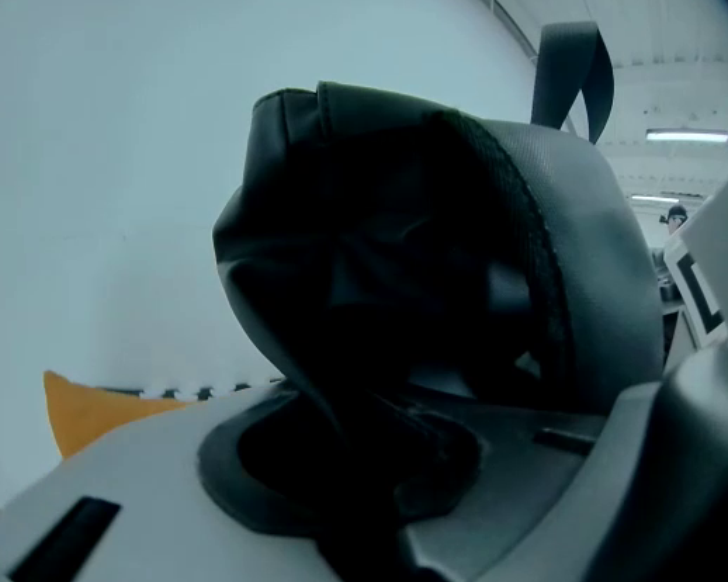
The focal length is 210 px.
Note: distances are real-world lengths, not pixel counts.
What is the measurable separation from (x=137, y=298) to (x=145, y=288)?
0.025m

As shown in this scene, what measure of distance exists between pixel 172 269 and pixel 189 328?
11.0cm

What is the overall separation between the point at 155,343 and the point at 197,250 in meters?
0.191

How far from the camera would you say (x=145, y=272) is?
248 mm

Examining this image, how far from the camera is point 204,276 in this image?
302 millimetres

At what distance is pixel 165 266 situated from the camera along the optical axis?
0.263 meters

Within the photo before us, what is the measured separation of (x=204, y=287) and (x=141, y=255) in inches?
5.13

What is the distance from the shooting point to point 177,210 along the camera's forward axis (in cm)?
26.3

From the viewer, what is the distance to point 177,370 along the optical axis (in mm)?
296

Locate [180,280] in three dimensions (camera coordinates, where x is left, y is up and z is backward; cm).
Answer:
(30.9, 1.3, -28.1)

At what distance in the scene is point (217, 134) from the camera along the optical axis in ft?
0.889

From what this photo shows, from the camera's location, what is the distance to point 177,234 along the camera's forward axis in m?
0.268

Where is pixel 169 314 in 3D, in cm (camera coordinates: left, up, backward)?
(33.4, -4.7, -27.8)

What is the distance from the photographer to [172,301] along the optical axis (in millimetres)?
278

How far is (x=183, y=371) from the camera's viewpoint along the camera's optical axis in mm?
302

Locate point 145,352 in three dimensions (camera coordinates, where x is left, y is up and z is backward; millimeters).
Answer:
(387, -121, -260)
